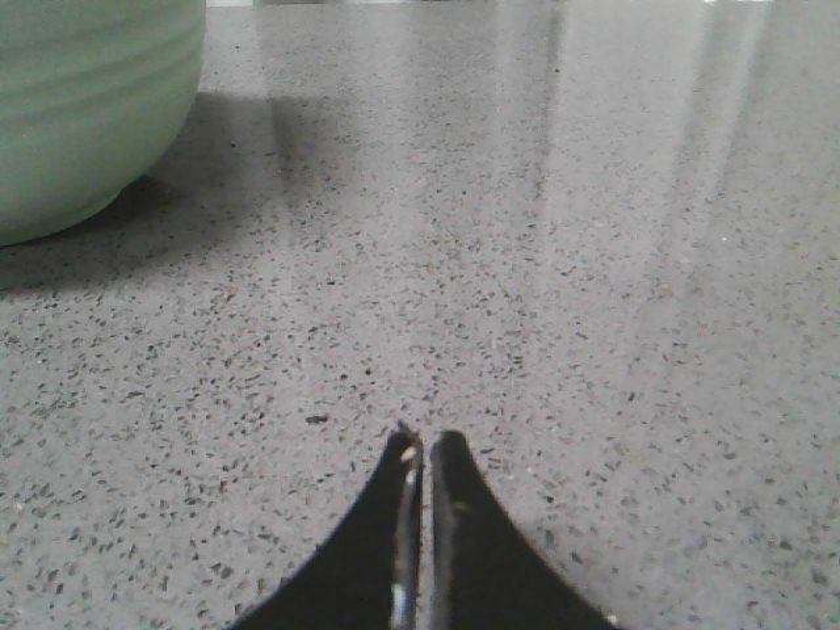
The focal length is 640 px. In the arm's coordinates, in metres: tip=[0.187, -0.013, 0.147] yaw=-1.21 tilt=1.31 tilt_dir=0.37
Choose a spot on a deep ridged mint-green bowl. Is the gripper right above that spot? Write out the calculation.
Deep ridged mint-green bowl: at (97, 72)
Going straight down, the gripper lands at: (437, 590)
Gap right in the picture ≈ -0.095 m
Gap up in the picture ≈ 0.126 m
Picture right, in the arm's axes = (cos(yaw), sin(yaw)) = (cos(-1.21), sin(-1.21)) = (0.353, -0.936)
Picture up, in the arm's axes = (-sin(yaw), cos(yaw)) = (0.936, 0.353)
Move = gap right * picture right + gap up * picture up = -0.095 * (0.353, -0.936) + 0.126 * (0.936, 0.353) = (0.084, 0.133) m
Target = tip + move = (0.187, -0.013) + (0.084, 0.133) = (0.271, 0.120) m
Distance to move = sqrt(0.084^2 + 0.133^2) = 0.157 m
Lined up (within 0.02 m)? 0.157 >= 0.02, so no
